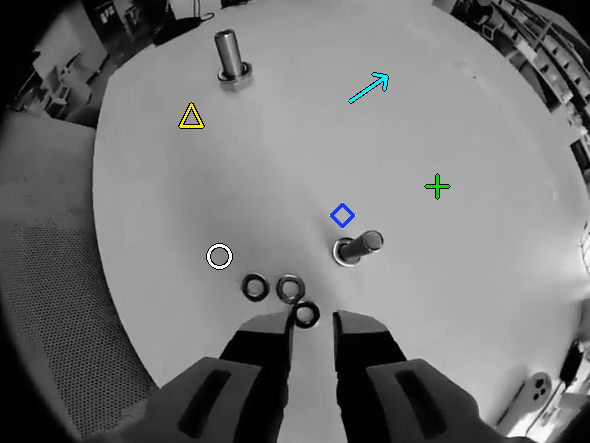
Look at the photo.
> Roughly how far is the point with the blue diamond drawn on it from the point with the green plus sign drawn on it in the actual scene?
Roughly 3.6 inches in a straight line.
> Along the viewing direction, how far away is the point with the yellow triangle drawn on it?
About 6.8 inches from the camera.
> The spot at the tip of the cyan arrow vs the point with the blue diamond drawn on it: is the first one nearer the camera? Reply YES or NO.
NO
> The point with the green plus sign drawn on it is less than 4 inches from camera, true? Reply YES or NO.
NO
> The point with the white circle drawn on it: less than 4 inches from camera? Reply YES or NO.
NO
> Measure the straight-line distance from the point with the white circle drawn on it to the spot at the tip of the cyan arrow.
Somewhere around 9.7 inches.
